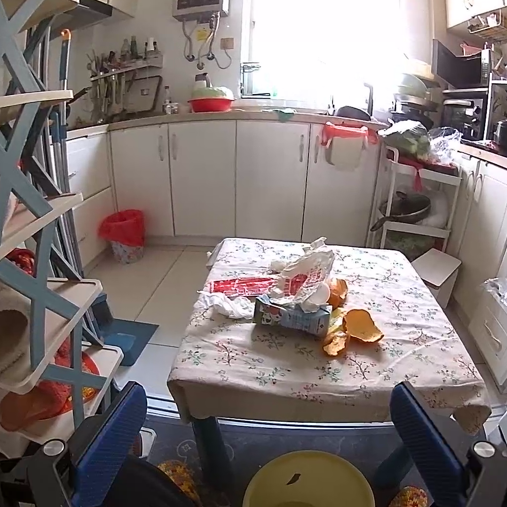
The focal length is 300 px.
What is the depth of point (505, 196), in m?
0.840
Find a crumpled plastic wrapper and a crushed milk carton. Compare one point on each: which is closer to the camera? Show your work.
Crumpled plastic wrapper: at (308, 270), depth ≈ 52.3 cm
Crushed milk carton: at (293, 319), depth ≈ 47.4 cm
Comparison: 47.4 < 52.3
Closer to the camera: crushed milk carton
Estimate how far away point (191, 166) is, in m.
1.474
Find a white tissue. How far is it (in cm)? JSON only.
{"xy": [227, 304], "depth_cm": 52.7}
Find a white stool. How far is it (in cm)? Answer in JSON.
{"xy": [439, 272], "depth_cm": 108.1}
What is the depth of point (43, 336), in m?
0.318
